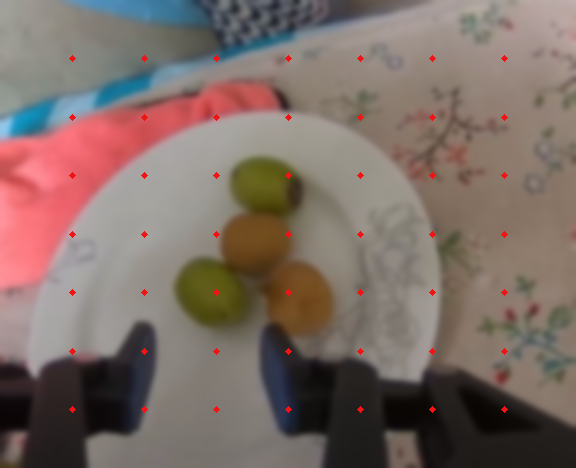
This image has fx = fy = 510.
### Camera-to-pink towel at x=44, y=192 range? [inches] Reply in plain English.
Relative to the camera, the pink towel at x=44, y=192 sits at a depth of 11.7 inches.

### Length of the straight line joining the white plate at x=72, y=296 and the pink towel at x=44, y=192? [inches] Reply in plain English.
Going straight from the white plate at x=72, y=296 to the pink towel at x=44, y=192 covers 3.2 inches.

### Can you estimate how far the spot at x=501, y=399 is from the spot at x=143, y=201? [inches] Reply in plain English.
A string stretched from the spot at x=143, y=201 to the spot at x=501, y=399 would measure 9.1 inches.

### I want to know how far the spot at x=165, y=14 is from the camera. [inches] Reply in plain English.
The spot at x=165, y=14 is at a depth of 13.2 inches.

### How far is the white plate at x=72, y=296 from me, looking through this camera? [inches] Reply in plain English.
The white plate at x=72, y=296 is at a depth of 10.1 inches.

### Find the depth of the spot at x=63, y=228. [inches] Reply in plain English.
In camera coordinates, the spot at x=63, y=228 has a depth of 11.2 inches.

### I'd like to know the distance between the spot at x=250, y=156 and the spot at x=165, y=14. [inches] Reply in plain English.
The spot at x=250, y=156 and the spot at x=165, y=14 are 6.0 inches apart.

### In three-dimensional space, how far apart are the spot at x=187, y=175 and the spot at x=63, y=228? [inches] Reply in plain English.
The straight-line distance between the spot at x=187, y=175 and the spot at x=63, y=228 is 3.3 inches.

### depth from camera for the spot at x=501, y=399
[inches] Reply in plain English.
In this image, the depth of the spot at x=501, y=399 is roughly 3.2 inches.

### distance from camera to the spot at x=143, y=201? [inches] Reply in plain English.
From the lens, the spot at x=143, y=201 is about 10.8 inches away.

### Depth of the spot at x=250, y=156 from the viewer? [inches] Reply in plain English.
From where the picture was taken, the spot at x=250, y=156 is about 10.3 inches away.

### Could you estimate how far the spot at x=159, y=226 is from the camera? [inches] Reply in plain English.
The depth of the spot at x=159, y=226 is 10.5 inches.

